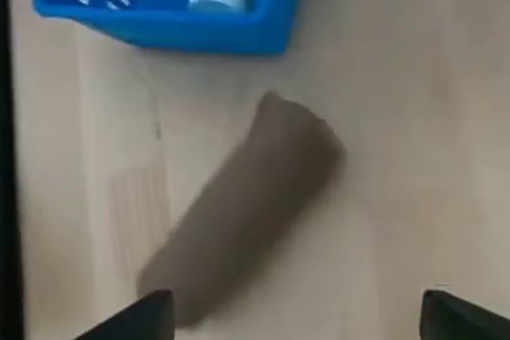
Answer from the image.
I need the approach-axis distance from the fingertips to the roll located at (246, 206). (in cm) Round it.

That'd be 12 cm.

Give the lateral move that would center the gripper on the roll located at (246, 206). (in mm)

Close to 16 mm left.

